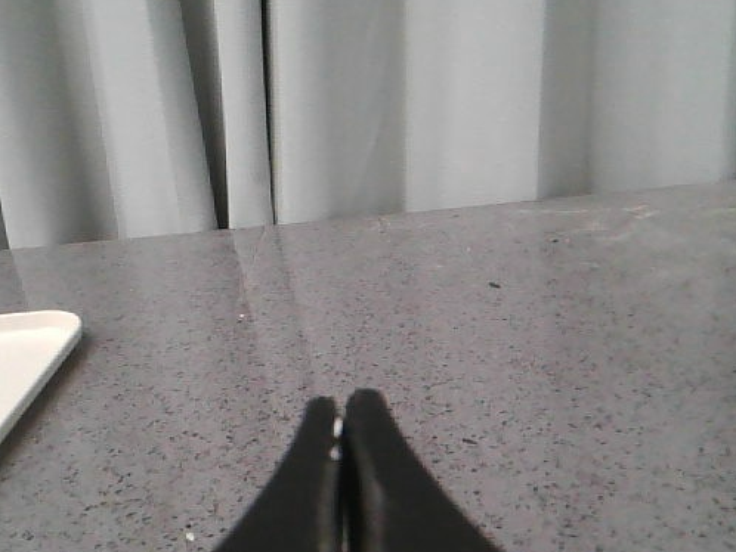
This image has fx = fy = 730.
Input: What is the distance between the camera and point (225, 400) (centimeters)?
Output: 36 cm.
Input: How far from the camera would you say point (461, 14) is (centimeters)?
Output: 62 cm.
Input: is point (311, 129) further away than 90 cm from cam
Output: No.
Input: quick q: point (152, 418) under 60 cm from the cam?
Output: Yes.
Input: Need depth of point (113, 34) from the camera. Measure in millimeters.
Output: 592 mm.
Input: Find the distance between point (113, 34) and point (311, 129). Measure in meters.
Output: 0.18 m.
